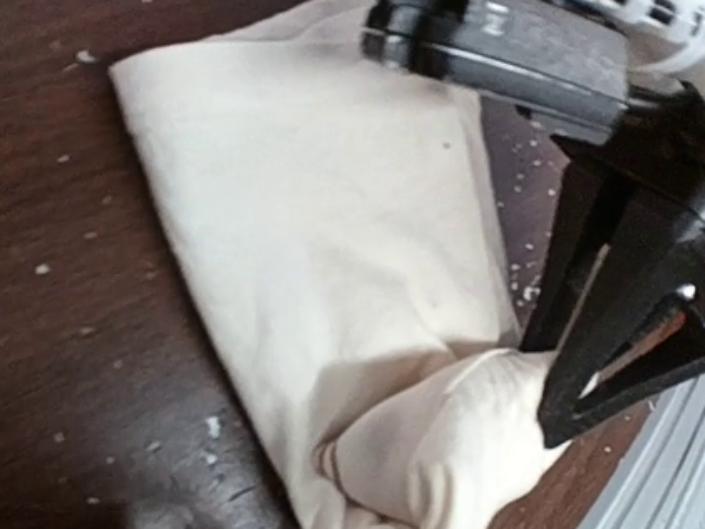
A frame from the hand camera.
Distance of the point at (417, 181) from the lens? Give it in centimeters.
Seen from the camera, the point at (417, 181) lies at a depth of 15.9 centimeters.
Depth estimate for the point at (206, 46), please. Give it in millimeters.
The z-distance from the camera to the point at (206, 46) is 123 millimeters.
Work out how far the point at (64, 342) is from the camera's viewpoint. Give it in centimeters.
From the viewpoint of this photo, the point at (64, 342) is 10.4 centimeters away.
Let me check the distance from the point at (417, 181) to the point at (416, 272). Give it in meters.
Taking depth into account, the point at (417, 181) and the point at (416, 272) are 0.026 meters apart.
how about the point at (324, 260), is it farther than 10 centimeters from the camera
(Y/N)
Y
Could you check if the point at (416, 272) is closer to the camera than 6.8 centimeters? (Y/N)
N
